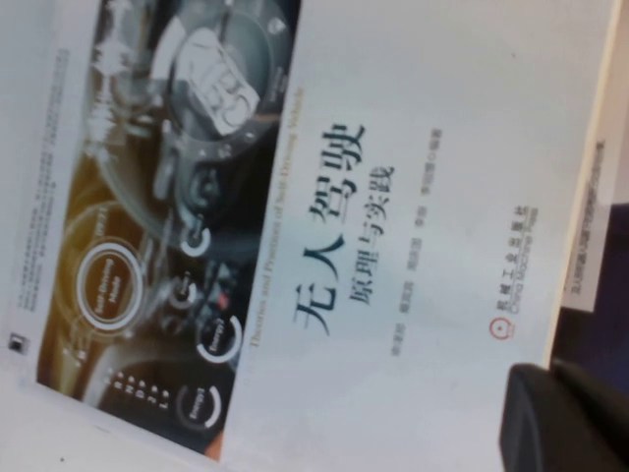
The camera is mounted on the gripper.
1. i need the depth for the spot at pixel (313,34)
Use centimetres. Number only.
21.9
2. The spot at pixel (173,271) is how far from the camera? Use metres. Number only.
0.245
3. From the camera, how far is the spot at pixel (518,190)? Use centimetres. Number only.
18.1
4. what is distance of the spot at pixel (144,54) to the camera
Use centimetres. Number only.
26.1
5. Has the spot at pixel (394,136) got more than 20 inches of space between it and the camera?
nope
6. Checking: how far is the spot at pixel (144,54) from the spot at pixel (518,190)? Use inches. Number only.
6.7
